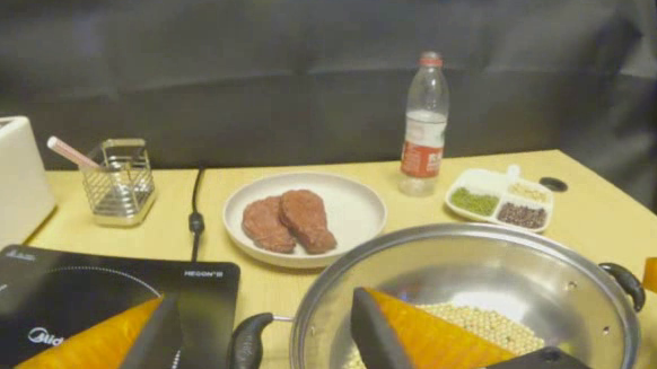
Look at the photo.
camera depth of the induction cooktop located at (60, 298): 9.5 inches
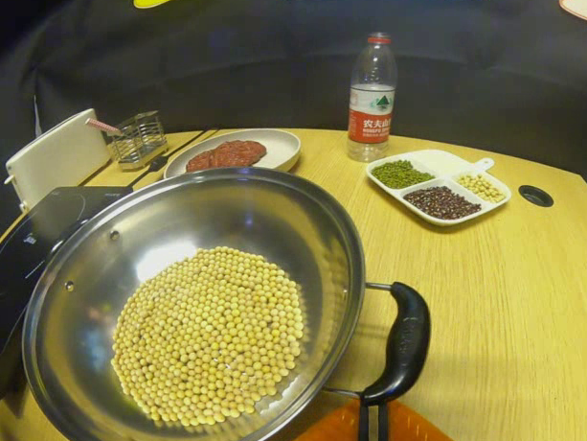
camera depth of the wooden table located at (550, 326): 6.9 inches
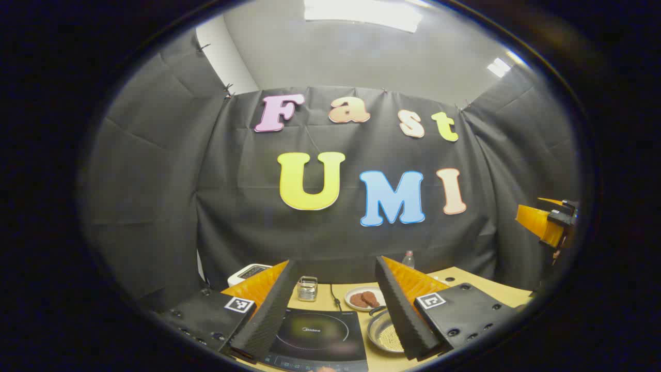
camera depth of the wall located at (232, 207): 30.2 inches
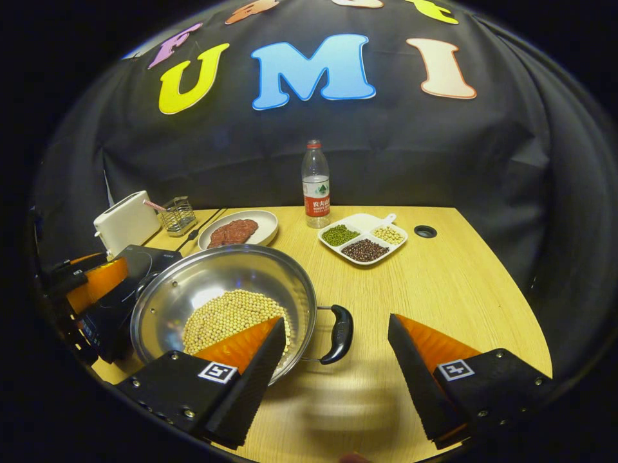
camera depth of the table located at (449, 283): 10.9 inches
